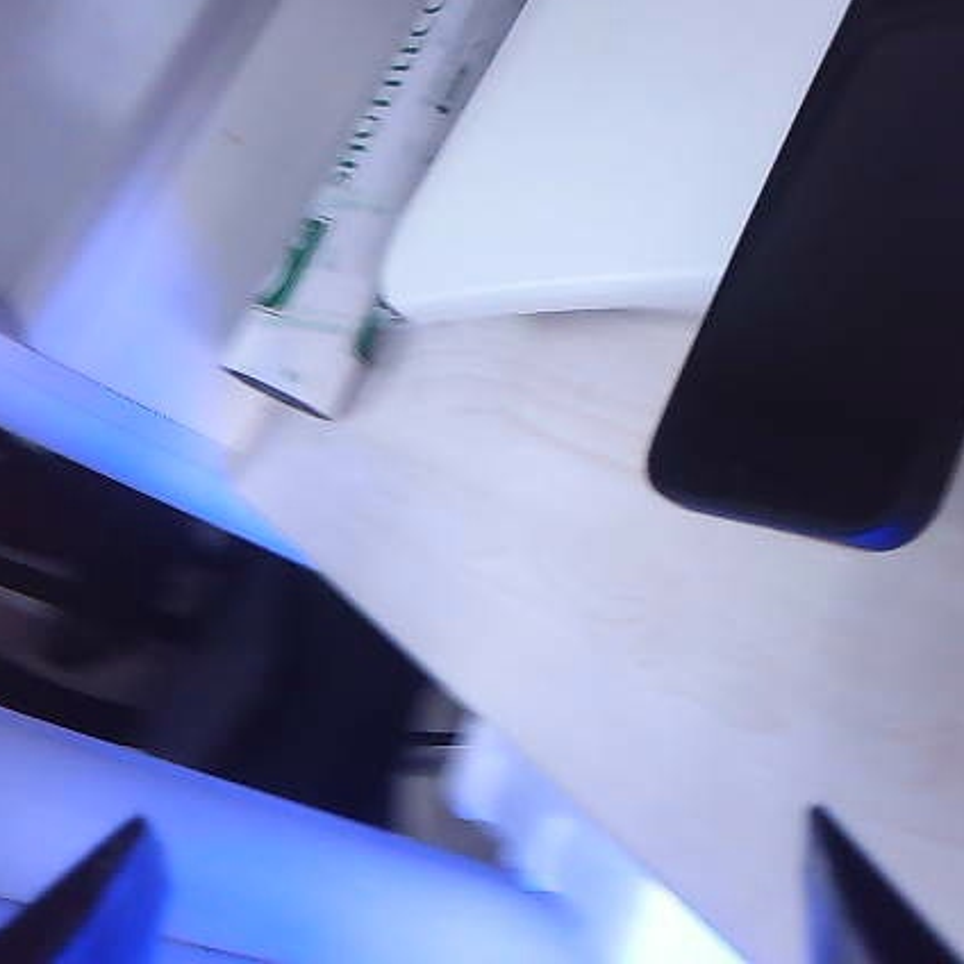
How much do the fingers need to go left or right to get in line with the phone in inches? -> Right by 2.4 inches
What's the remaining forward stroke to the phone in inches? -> 5.2 inches
